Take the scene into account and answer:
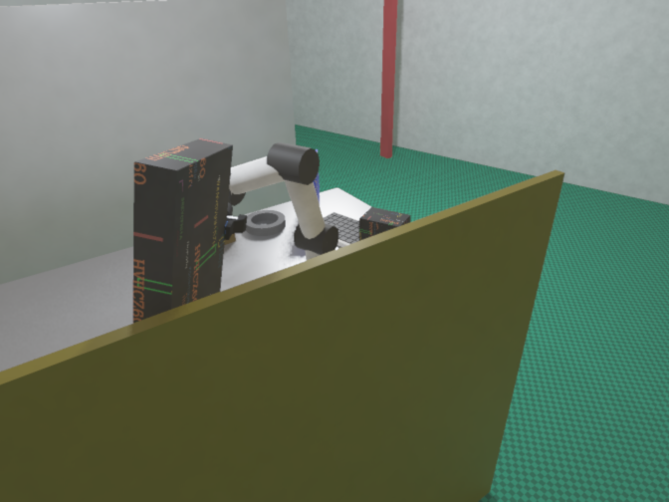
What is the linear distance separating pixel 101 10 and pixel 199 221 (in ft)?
3.11

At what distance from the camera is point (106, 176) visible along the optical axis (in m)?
1.41

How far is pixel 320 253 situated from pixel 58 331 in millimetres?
546

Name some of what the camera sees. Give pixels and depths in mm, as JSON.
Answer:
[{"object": "box", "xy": [179, 225], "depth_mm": 564}]

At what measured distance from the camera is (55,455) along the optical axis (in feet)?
1.68

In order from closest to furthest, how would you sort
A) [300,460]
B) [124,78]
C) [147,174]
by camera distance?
1. [147,174]
2. [300,460]
3. [124,78]

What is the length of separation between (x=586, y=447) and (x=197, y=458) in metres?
1.35

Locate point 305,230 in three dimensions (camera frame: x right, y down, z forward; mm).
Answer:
(-61, -43, 987)

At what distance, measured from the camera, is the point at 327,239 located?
1.00 meters

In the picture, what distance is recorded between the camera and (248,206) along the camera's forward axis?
1723mm

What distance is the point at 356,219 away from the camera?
51.86 inches

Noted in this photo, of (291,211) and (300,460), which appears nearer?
(300,460)

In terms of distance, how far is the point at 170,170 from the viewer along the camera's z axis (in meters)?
0.53

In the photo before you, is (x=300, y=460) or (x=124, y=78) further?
(x=124, y=78)

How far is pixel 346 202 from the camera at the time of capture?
1448 mm

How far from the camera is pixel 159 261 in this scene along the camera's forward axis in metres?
0.57

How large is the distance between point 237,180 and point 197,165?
0.33 metres

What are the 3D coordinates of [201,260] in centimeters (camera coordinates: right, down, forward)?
(-18.6, 1.3, 66.5)
